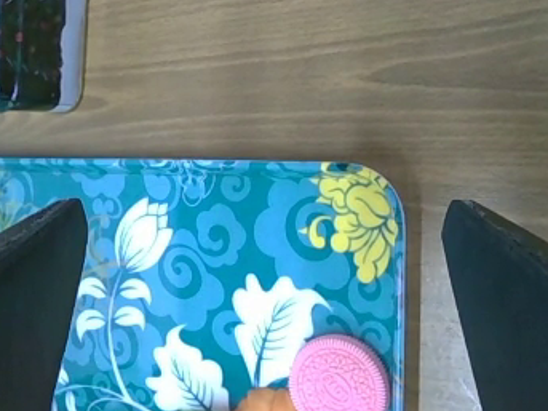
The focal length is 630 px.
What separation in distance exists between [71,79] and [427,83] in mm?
187

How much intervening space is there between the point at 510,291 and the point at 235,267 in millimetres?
192

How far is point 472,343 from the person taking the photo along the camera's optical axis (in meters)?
0.14

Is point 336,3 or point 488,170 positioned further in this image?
point 336,3

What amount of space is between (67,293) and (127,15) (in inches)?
8.73

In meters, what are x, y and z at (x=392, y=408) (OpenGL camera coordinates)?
(0.049, -0.084, -0.262)

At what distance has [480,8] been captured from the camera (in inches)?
9.48

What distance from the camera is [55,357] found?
12.8 cm

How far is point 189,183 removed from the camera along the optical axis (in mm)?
305

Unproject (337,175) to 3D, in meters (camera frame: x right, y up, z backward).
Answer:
(0.027, 0.013, -0.264)

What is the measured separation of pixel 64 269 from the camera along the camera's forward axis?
5.17 inches

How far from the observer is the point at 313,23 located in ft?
0.90

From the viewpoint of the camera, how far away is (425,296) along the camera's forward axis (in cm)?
25.9

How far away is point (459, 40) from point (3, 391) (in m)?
0.21

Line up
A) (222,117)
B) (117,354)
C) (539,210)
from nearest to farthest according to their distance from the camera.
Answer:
(539,210)
(222,117)
(117,354)

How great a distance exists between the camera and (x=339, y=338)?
26.8 cm

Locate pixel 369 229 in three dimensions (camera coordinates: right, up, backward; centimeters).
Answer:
(4.0, -1.0, -26.4)

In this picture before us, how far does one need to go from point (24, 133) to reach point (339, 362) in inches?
8.85

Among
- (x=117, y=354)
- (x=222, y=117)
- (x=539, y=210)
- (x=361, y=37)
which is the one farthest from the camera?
(x=117, y=354)

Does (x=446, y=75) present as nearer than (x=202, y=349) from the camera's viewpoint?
Yes

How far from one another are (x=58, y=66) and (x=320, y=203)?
6.17 inches

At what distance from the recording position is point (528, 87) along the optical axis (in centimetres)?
23.5

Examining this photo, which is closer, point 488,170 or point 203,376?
point 488,170
